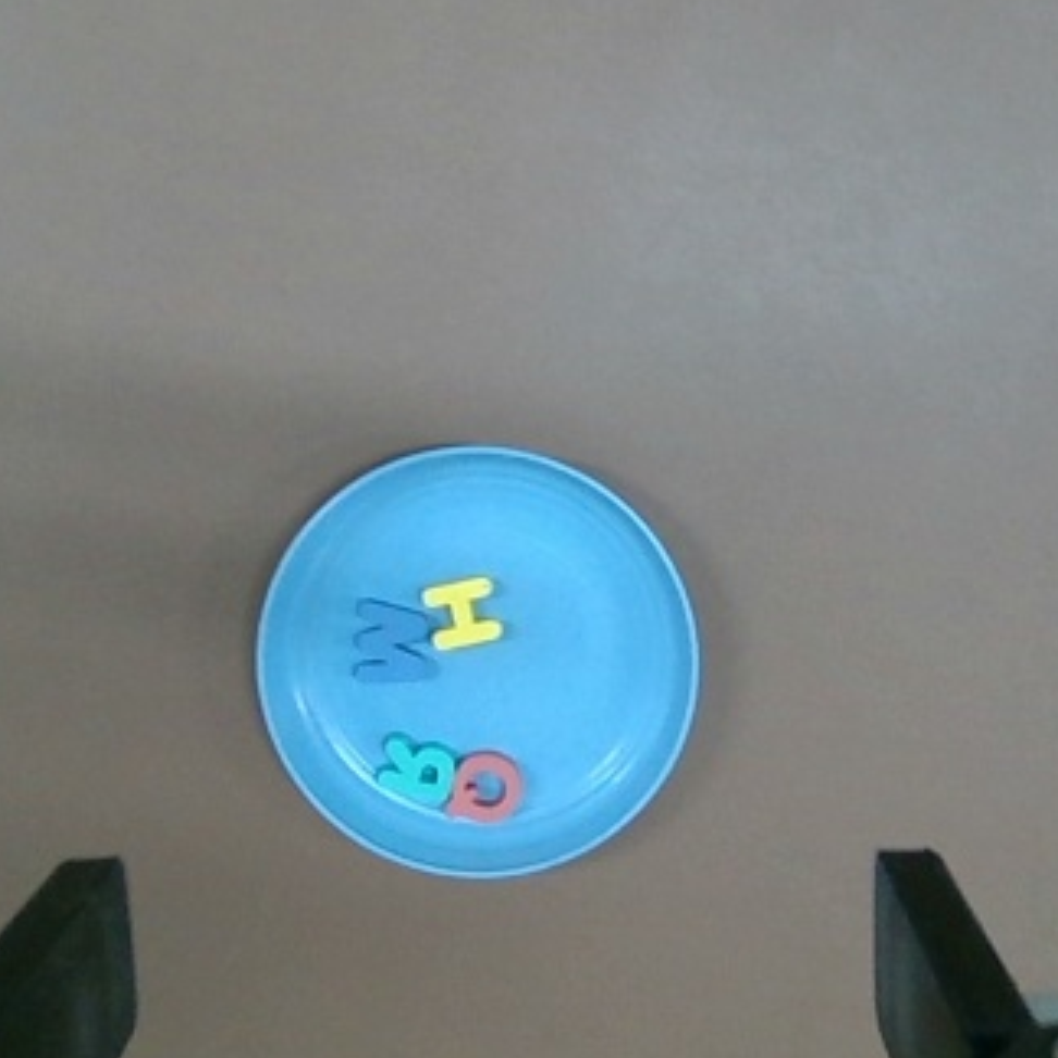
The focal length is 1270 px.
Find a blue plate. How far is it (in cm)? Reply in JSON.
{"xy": [475, 651], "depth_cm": 58.3}
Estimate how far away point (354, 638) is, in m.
0.580
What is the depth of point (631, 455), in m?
0.579
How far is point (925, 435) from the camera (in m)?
0.578
